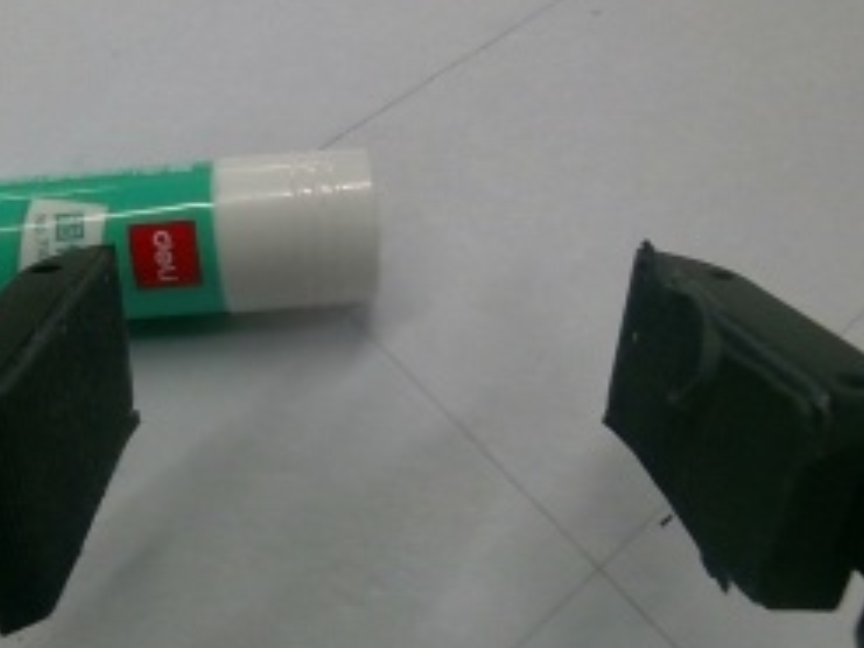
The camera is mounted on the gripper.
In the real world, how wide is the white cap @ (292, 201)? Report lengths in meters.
0.025 m
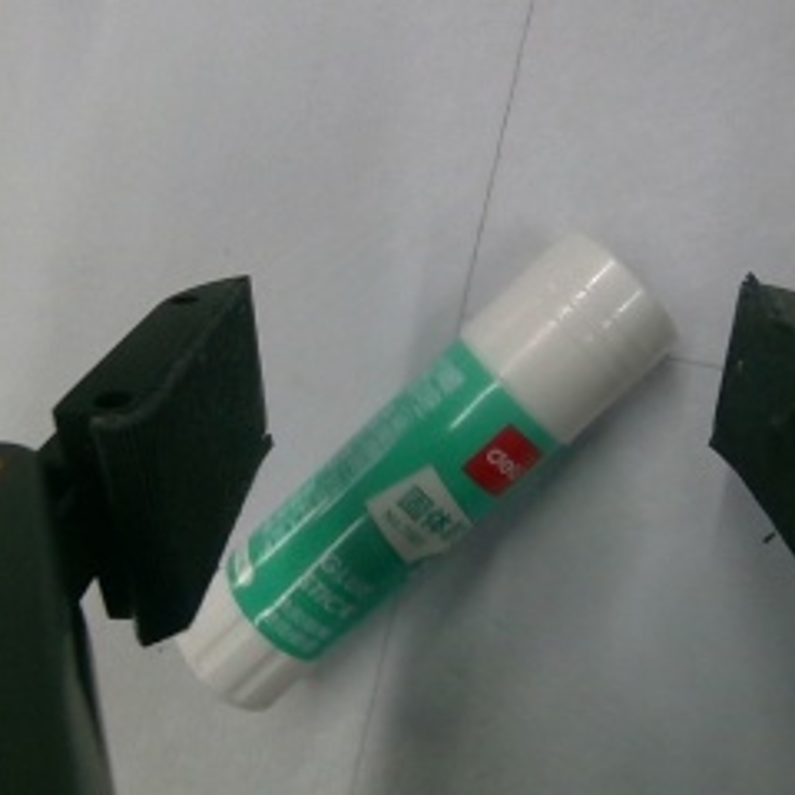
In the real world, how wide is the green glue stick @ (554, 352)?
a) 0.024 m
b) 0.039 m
a
